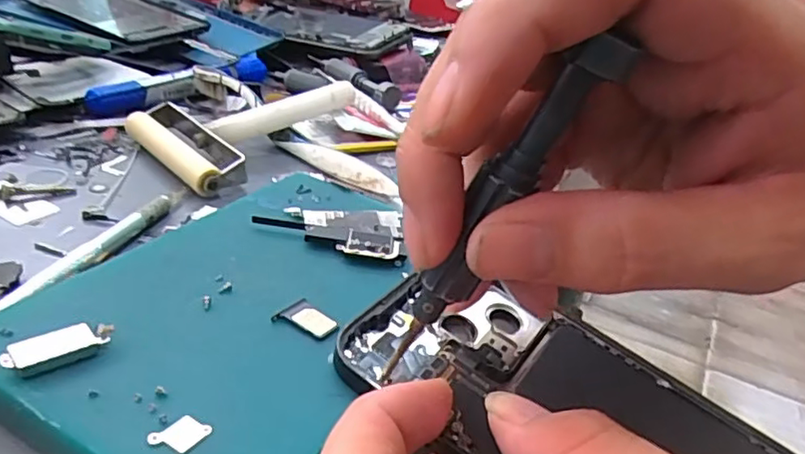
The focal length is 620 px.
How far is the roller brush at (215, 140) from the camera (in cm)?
35.3
